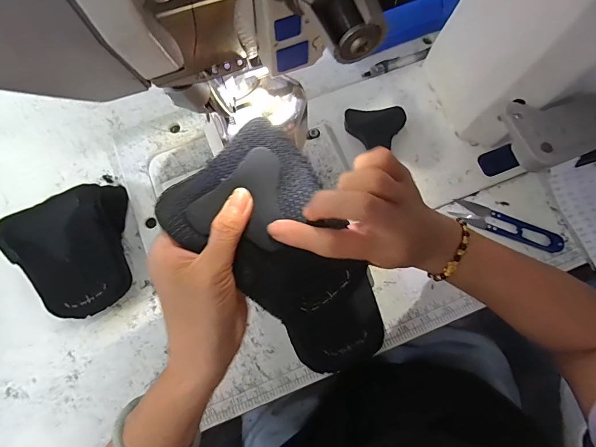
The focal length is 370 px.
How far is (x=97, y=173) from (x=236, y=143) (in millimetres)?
295

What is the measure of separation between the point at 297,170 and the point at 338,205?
0.06m

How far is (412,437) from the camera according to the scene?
0.34m

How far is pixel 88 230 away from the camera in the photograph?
380 mm

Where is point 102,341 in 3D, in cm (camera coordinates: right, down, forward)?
(-20.0, 12.2, 38.6)

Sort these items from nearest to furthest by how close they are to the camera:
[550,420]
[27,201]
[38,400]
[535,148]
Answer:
[535,148]
[38,400]
[27,201]
[550,420]

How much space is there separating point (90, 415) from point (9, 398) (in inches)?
3.29

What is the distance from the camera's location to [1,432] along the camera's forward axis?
0.36 meters

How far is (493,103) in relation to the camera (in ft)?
1.23

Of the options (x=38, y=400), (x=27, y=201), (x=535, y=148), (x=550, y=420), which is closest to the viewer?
(x=535, y=148)

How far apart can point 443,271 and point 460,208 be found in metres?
0.15

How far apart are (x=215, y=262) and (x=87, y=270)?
0.741 feet

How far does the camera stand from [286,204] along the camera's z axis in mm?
247

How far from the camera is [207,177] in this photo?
24.4 cm

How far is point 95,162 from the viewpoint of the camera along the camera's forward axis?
46.3 cm

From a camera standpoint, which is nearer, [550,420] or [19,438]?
[19,438]

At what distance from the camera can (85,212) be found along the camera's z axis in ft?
1.25

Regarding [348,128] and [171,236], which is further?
[348,128]

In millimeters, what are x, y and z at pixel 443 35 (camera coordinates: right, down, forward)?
(158, -204, 395)

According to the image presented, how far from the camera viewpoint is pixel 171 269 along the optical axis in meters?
0.23

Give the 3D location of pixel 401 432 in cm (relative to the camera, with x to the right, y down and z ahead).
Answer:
(10.0, 20.3, 35.5)

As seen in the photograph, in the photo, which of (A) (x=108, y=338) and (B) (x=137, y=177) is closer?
(A) (x=108, y=338)

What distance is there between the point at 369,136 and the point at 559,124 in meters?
0.18
